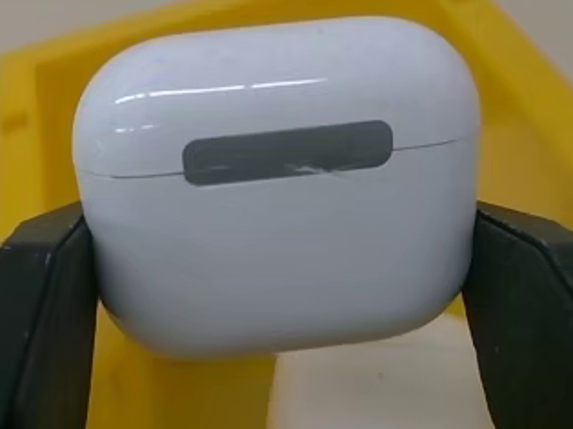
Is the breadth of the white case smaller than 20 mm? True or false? false
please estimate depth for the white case From the viewpoint of this photo, the white case is 84 mm away.
